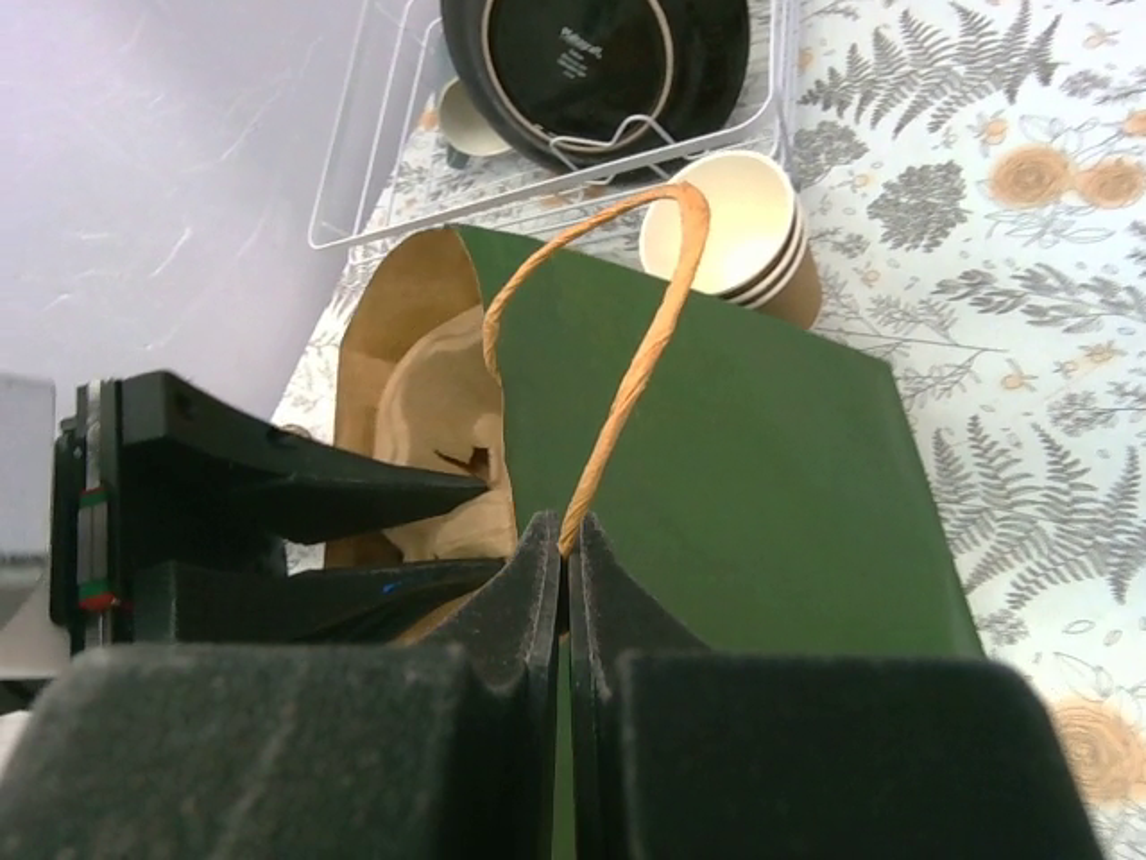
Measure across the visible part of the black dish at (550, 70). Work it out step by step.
True size: about 20.0 cm
Edges: (466, 85), (742, 85)
Size in pixels = 742 - 466 = 276 px
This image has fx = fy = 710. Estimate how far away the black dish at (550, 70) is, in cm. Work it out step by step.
Depth = focal length * true size / size in pixels = 710 * 20.0 / 276 = 51.4 cm
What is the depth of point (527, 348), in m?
0.21
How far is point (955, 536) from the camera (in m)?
0.38
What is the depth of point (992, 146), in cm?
42.8
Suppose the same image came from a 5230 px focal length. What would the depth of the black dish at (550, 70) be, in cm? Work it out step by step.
Depth = focal length * true size / size in pixels = 5230 * 20.0 / 276 = 379.0 cm
